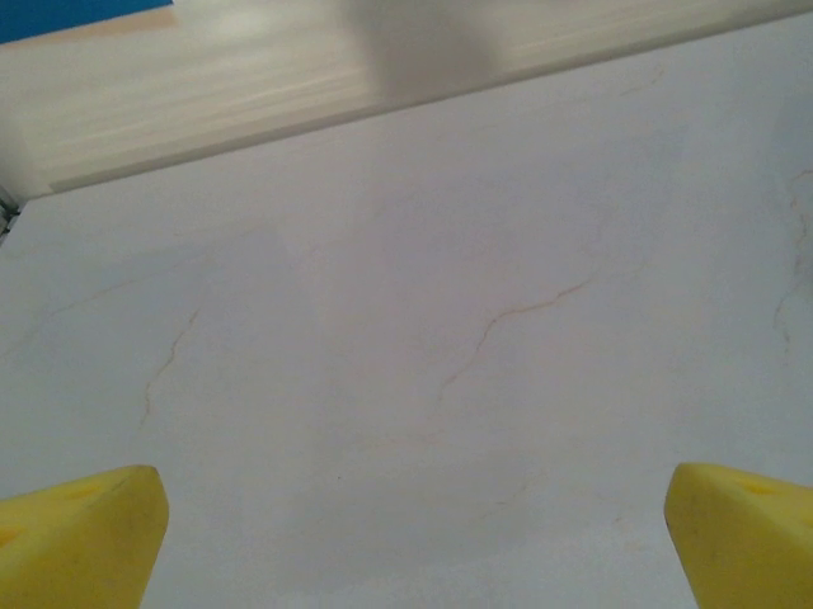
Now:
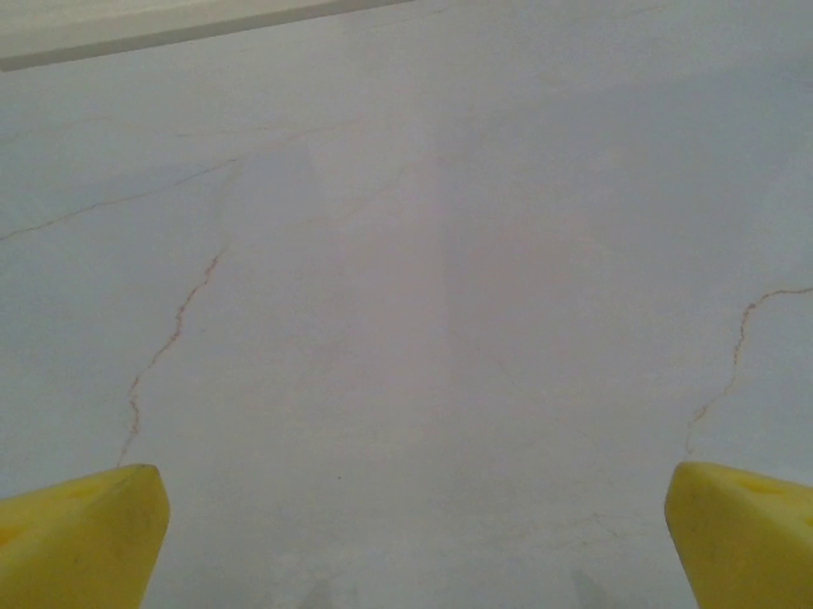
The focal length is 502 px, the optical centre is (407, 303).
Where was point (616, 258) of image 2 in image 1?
[427, 298]
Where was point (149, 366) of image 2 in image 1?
[156, 376]
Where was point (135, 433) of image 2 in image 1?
[148, 412]
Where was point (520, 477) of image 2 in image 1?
[350, 418]
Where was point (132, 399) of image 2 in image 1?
[146, 395]
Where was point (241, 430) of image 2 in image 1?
[207, 406]
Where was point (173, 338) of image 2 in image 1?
[170, 360]
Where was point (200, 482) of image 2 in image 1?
[183, 434]
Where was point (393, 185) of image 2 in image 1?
[305, 261]
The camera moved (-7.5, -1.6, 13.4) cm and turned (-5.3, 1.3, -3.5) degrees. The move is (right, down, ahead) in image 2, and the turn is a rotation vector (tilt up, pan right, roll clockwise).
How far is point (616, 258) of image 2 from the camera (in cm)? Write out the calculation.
Same point in image 1: (427, 298)
Lens distortion: small
Corrected for the turn = (427, 298) rotated by (5.3, -1.3, 3.5) degrees = (417, 252)
Disparity in x = 417 − 616 = -199 px
Pixels from centre = 417 − 407 = 10 px
Depth = (focal length × move right − pixels from centre × move ahead) ÷ disparity = (502 × (-7.5) − 10 × 13.4) ÷ (-199) = (-3765 − 134) ÷ (-199) = -3899 ÷ (-199) = 19.6 cm
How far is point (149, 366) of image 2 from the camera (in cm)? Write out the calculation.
Same point in image 1: (156, 376)
Lens distortion: small
Corrected for the turn = (156, 376) rotated by (5.3, -1.3, 3.5) degrees = (141, 314)
Disparity in y = 314 − 366 = -52 px
Pixels from centre = 314 − 303 = 11 px
Depth = (focal length × move down − pixels from centre × move ahead) ÷ disparity = (502 × (-1.6) − 11 × 13.4) ÷ (-52) = (-803.2 − 147.4) ÷ (-52) = -950.6 ÷ (-52) = 18.3 cm
